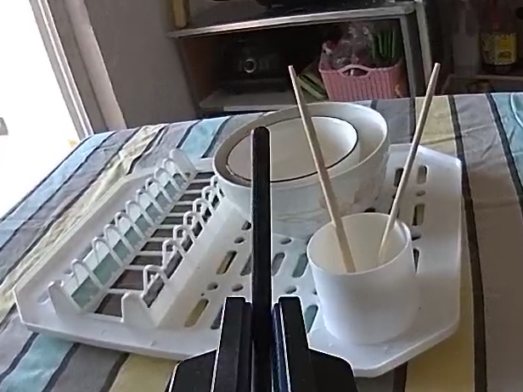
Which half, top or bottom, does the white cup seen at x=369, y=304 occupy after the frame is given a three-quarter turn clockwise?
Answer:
top
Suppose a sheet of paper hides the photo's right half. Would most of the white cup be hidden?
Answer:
yes
